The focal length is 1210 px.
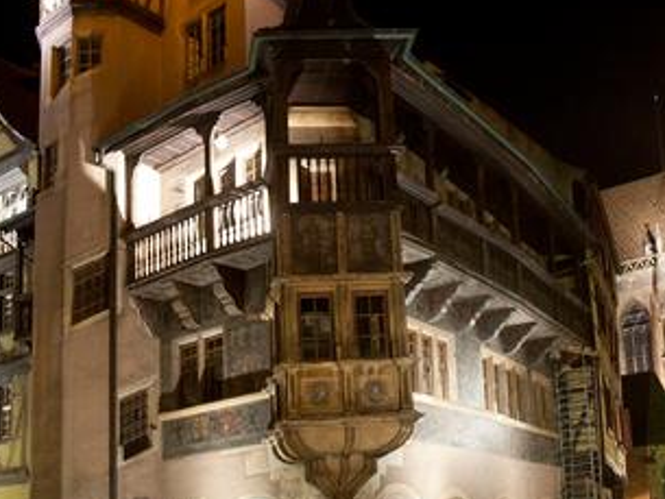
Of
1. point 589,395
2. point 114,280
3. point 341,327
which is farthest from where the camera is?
point 589,395

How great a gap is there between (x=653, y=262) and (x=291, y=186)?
50.2 metres

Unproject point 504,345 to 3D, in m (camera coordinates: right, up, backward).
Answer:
(3.90, -2.17, -27.84)

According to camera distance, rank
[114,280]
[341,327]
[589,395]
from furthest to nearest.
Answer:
[589,395] > [114,280] > [341,327]

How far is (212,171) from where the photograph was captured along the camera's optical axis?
22.3 metres

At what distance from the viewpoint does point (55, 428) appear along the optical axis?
2381 cm

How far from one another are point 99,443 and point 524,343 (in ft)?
35.7

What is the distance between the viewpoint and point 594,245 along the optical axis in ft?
121

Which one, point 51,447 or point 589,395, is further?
point 589,395

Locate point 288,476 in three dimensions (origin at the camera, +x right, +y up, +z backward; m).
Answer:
(-0.75, -3.86, -20.73)

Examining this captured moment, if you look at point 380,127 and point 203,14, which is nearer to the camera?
point 380,127

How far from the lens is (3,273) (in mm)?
27961

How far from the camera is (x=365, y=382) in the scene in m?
19.9

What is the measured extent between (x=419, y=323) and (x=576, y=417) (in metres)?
10.4

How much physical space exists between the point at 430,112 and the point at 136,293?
264 inches

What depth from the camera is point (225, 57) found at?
24667mm

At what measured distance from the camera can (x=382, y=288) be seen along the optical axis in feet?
65.8

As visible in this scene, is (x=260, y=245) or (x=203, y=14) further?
(x=203, y=14)

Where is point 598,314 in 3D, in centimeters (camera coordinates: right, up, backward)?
(775, -190, -3593)

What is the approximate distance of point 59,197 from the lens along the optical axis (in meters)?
25.0

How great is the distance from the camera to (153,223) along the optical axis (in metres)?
22.8

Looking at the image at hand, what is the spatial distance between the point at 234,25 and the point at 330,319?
24.4 ft

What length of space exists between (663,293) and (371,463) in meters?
49.3
